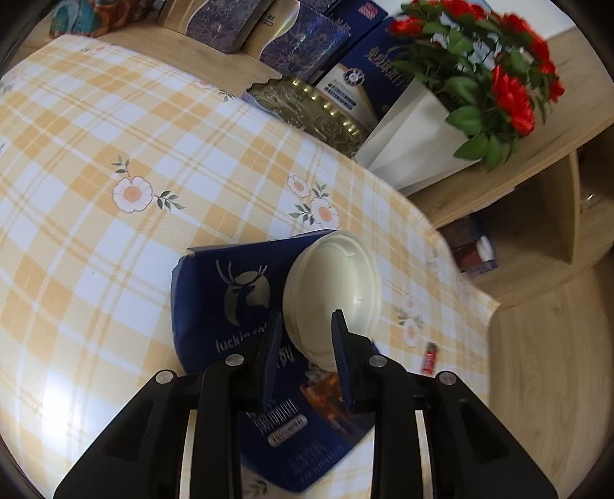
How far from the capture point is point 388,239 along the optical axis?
300 millimetres

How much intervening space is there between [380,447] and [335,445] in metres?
0.09

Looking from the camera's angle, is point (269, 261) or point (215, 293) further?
point (269, 261)

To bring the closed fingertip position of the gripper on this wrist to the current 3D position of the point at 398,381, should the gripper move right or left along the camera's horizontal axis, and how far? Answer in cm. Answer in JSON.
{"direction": "right", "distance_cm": 3.1}

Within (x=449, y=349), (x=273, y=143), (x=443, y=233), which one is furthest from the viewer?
(x=443, y=233)

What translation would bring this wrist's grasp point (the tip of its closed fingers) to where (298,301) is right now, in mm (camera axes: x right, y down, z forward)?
(-4, -7, 8)

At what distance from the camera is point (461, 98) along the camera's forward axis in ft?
0.60

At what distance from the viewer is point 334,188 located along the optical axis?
266 mm

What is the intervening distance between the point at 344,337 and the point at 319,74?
0.53 m

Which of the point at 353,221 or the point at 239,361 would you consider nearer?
the point at 239,361

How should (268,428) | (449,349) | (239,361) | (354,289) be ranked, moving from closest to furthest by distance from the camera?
1. (239,361)
2. (268,428)
3. (354,289)
4. (449,349)

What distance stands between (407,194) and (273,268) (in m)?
0.35

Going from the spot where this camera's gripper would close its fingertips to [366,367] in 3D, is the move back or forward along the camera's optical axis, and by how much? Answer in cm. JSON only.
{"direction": "back", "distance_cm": 5.3}

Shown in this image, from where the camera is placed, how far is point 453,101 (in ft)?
0.70

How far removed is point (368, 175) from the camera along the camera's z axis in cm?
33.1

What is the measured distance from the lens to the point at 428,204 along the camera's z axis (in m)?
0.39

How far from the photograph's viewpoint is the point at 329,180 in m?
0.27

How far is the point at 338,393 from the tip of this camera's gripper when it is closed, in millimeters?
63

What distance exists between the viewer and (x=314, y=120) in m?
0.36

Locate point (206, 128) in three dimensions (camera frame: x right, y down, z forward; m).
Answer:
(-0.092, -0.117, 0.183)

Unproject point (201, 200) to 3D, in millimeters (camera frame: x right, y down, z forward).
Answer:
(-76, -40, 158)

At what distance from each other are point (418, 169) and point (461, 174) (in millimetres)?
108

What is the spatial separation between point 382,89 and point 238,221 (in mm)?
481

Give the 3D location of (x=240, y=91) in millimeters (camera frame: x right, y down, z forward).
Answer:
(-97, -245, 283)

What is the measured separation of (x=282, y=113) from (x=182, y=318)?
0.32 metres

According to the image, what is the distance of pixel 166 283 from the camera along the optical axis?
124 mm

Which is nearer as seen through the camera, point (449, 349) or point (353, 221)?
point (353, 221)
